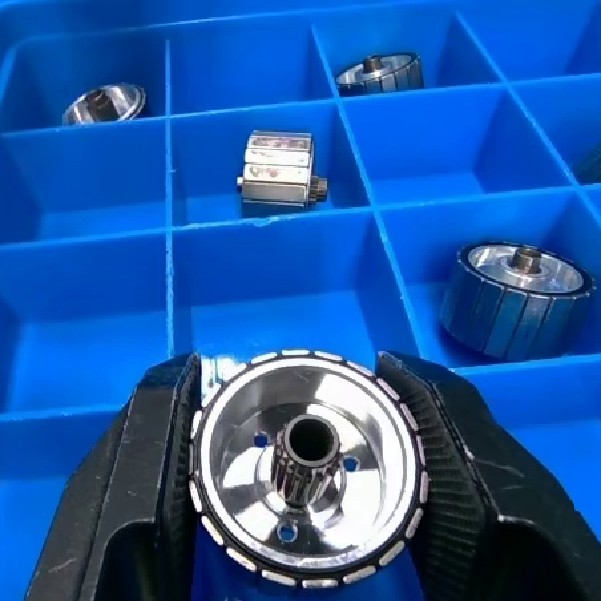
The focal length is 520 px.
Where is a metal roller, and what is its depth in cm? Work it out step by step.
Pixel: (307, 483)
Edges: (308, 351), (308, 588)
Span in the image = 588 − 351 = 237 px
True span ≈ 3.6 cm
Distance = focal length × true span ÷ span in the image = 520 × 3.6 ÷ 237 = 7.9 cm
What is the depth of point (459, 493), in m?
0.066
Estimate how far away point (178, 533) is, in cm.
6.8
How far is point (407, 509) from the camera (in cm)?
7.3
